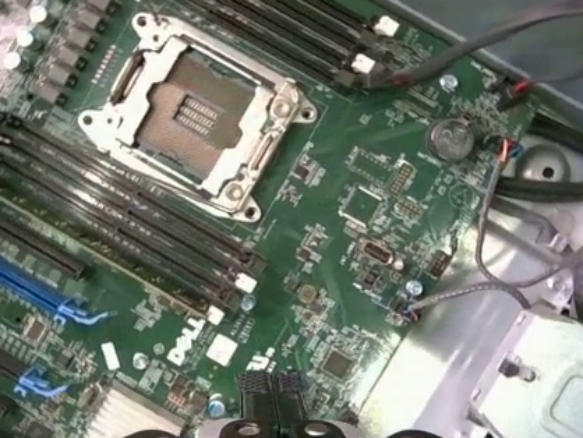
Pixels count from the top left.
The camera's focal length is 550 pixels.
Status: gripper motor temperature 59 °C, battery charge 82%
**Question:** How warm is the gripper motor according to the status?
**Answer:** 59 °C

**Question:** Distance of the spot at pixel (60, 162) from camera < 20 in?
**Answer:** Yes.

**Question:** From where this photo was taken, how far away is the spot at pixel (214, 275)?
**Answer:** That's 10.7 in.

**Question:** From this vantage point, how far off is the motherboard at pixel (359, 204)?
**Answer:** 10.9 in.

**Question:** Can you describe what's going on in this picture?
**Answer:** A green circuit board with an empty processor socket and rows of long dark slots sits inside a metal case. Dark cables run along the right side, near some bare metal parts. The dark, ridged tips of a gripper reach in from the bottom edge.

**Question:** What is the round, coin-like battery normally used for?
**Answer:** Keeping the clock and settings powered

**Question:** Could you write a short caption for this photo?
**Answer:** A gripper hovers over the inside of an opened computer.

